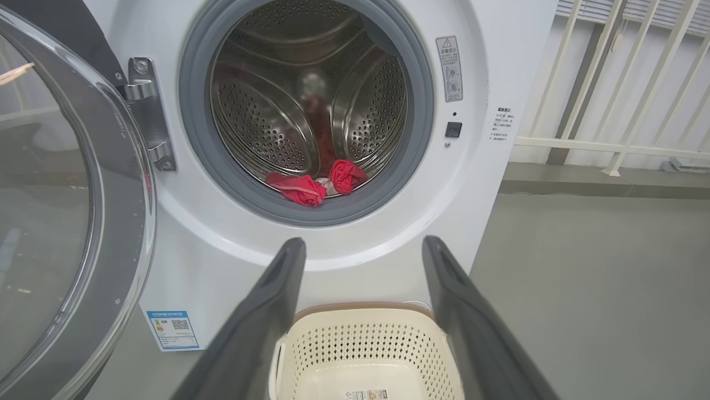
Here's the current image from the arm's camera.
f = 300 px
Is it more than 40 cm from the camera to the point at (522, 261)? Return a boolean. True
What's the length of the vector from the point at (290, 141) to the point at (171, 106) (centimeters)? 41.1 cm
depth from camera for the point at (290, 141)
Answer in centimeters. 79.3 cm
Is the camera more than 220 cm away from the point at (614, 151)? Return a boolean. False
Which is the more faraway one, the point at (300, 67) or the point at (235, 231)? The point at (300, 67)
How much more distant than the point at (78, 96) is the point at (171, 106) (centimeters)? 16.4 cm
